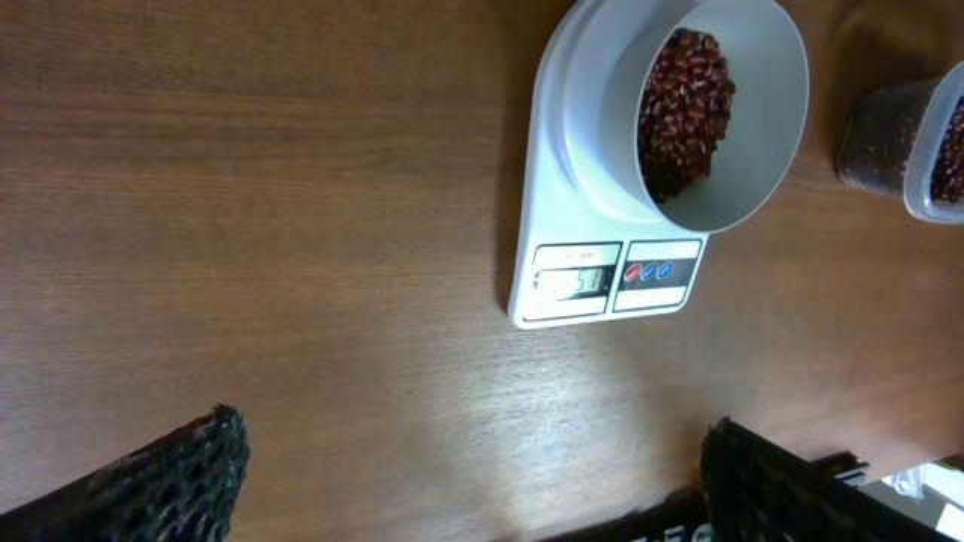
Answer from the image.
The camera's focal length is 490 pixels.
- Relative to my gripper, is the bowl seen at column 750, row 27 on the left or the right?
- Should be right.
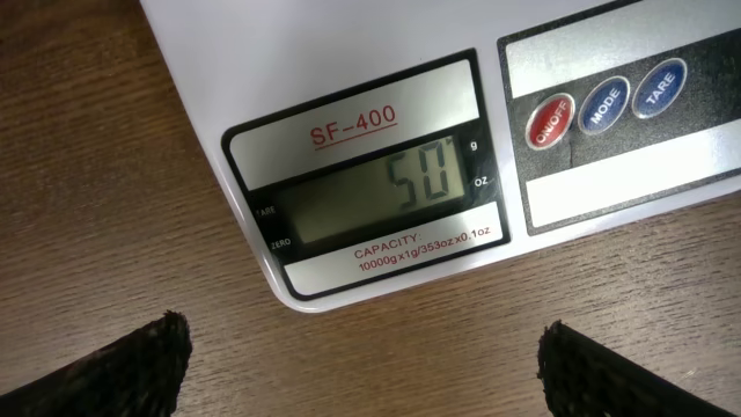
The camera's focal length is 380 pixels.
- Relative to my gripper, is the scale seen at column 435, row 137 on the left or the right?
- Should be right.
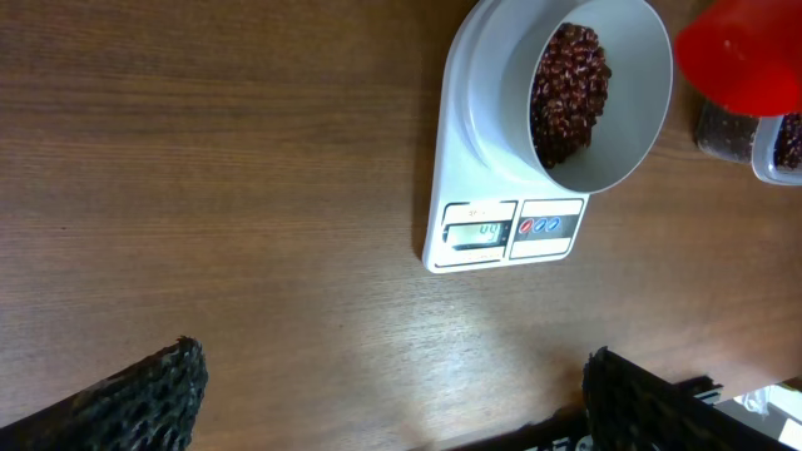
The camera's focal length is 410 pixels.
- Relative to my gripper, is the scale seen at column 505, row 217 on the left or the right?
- Should be right.
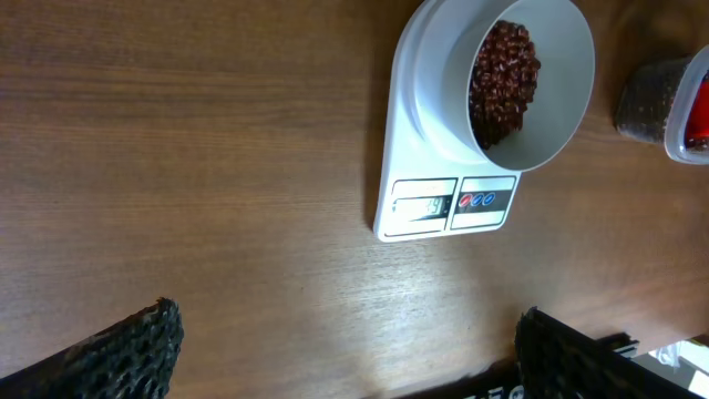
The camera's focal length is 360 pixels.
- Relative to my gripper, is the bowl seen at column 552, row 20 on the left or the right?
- Should be right.
